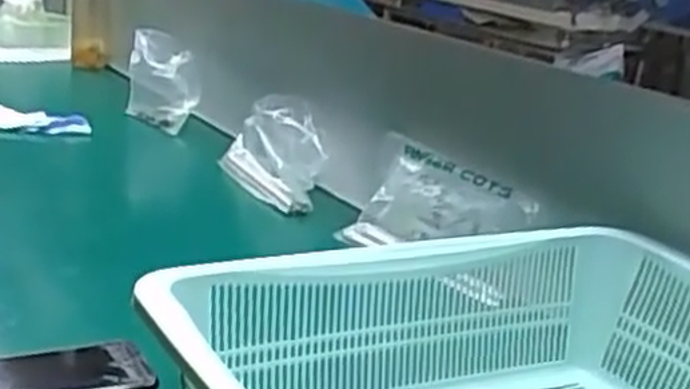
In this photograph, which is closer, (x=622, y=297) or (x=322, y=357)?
(x=322, y=357)

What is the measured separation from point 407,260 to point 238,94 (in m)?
0.903

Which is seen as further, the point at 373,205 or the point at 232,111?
the point at 232,111

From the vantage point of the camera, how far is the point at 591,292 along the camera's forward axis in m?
0.772

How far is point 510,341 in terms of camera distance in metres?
0.754

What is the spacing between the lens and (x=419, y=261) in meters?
0.701

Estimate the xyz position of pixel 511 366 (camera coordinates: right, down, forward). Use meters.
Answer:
(0.131, 0.136, 0.758)

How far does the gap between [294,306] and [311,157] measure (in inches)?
19.56

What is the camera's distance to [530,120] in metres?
1.207

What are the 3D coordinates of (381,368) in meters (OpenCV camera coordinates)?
(0.026, 0.128, 0.700)

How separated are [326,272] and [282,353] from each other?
0.210 ft

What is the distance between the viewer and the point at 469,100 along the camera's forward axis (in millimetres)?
1268

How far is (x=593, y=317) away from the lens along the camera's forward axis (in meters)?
0.776

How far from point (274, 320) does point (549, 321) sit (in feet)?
0.782

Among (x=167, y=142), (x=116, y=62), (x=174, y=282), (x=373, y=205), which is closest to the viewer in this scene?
(x=174, y=282)

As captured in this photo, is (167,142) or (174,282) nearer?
(174,282)

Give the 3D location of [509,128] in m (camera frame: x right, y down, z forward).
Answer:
(0.209, -0.082, 1.266)

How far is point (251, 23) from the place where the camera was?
1.401 metres

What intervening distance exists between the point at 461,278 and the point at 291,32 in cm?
71.4

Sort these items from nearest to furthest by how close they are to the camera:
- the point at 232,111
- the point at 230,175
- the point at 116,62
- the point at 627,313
the point at 627,313 → the point at 230,175 → the point at 232,111 → the point at 116,62

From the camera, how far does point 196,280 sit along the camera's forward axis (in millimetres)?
607

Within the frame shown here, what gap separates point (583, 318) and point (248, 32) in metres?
0.797

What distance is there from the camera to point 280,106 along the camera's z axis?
122.2 centimetres
